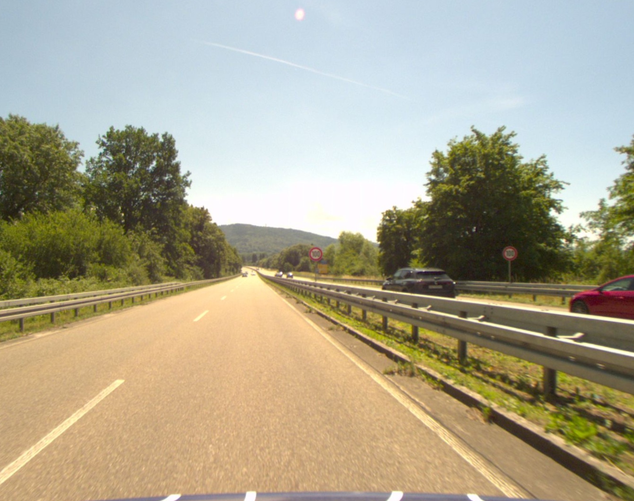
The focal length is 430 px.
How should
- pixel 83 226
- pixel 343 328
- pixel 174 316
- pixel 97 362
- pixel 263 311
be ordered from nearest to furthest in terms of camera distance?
pixel 97 362, pixel 343 328, pixel 174 316, pixel 263 311, pixel 83 226

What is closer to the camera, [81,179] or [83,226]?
[83,226]

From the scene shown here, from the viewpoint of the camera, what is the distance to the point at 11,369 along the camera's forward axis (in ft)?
23.1

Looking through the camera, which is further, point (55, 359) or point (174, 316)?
point (174, 316)

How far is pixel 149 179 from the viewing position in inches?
2184

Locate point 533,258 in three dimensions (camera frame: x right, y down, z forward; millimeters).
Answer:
(13909, 654, 31381)

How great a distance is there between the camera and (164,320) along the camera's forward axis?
1475 cm

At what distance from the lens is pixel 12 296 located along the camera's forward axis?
1604 cm

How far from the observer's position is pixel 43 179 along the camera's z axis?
48.1 metres

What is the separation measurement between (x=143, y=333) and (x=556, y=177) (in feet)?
120

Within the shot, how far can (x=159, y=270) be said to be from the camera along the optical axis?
4048cm

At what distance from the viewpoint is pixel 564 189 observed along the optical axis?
121 feet

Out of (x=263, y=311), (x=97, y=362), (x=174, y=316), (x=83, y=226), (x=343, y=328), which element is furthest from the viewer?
(x=83, y=226)

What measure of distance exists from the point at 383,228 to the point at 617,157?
32560 mm

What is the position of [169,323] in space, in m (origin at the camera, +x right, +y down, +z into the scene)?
(-5.11, 2.49, 13.99)

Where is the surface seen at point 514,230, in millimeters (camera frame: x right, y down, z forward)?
(13129, -1226, 32447)

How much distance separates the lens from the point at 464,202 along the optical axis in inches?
1294

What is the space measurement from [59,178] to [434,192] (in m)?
37.3

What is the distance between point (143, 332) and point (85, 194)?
169ft

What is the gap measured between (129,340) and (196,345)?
82.5 inches

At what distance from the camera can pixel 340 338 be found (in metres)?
10.9

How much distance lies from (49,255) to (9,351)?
885 inches

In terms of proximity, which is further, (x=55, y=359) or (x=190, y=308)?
(x=190, y=308)
